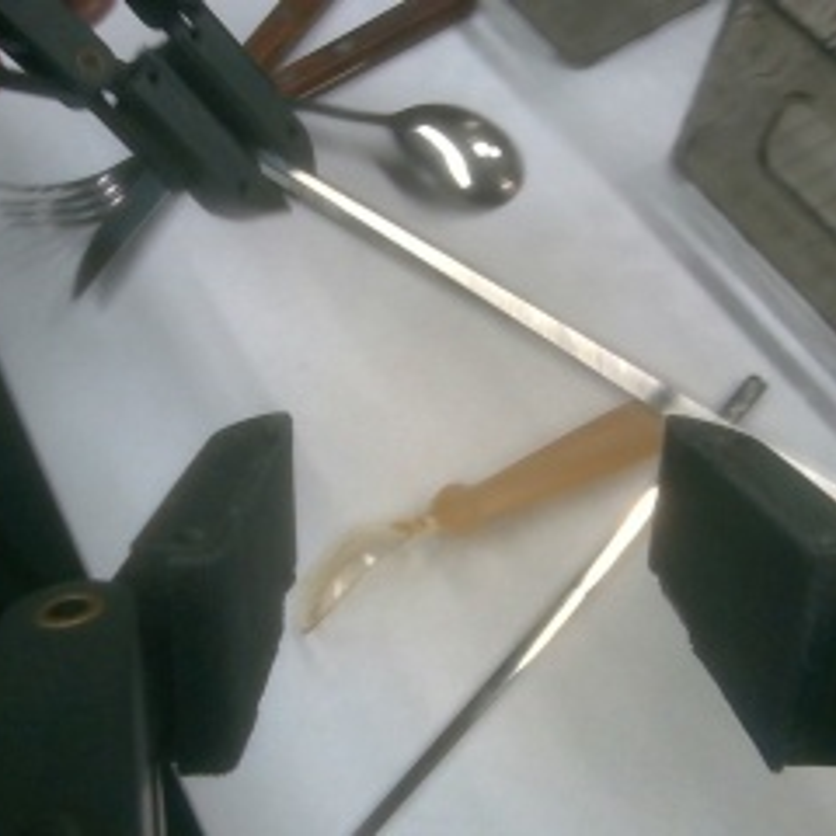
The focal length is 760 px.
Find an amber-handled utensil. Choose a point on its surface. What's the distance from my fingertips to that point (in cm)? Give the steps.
Where the fingertips would meet: pixel (466, 462), depth ≈ 11.2 cm
Amber-handled utensil: pixel (614, 444), depth ≈ 22.5 cm
Ahead = object depth - fingertip depth = 22.5 - 11.2 = 11.3 cm
Right of the fingertips ≈ 5.3 cm
Down from the fingertips ≈ 0.1 cm
Total distance = sqrt(ahead^2 + right^2 + down^2) = sqrt(11.3^2 + 5.3^2 + 0.1^2) = 12.5 cm
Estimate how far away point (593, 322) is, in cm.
25.5
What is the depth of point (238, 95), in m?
0.229
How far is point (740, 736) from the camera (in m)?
0.206
